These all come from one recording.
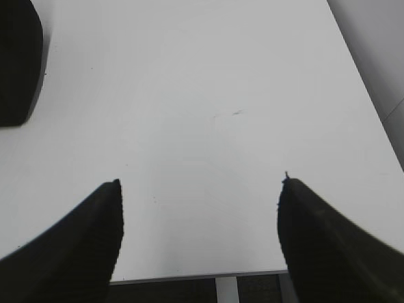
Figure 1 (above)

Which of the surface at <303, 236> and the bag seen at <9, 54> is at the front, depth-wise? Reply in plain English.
That would be the surface at <303, 236>.
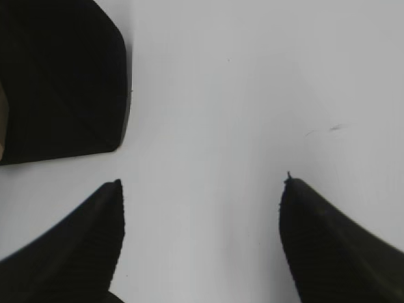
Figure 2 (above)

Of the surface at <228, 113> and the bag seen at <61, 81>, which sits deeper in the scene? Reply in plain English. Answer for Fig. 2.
The surface at <228, 113> lies farther out.
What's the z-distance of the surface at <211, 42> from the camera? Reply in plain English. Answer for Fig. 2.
It's about 0.406m away.
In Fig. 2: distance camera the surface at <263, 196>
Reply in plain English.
Roughly 0.341m from the viewpoint.
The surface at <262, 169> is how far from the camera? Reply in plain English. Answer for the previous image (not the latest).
0.357m, roughly.
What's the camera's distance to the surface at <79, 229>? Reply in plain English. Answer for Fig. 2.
Looks like 0.086m.
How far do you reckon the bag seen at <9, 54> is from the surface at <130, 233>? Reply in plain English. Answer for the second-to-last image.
Just about 0.215m.
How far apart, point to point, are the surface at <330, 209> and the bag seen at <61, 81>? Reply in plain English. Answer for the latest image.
Looks like 0.262m.
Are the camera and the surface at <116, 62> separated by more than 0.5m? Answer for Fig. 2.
no
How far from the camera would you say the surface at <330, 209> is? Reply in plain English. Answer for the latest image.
The depth is 0.096m.
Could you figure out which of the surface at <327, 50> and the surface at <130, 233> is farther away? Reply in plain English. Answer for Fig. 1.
The surface at <327, 50> is deeper.
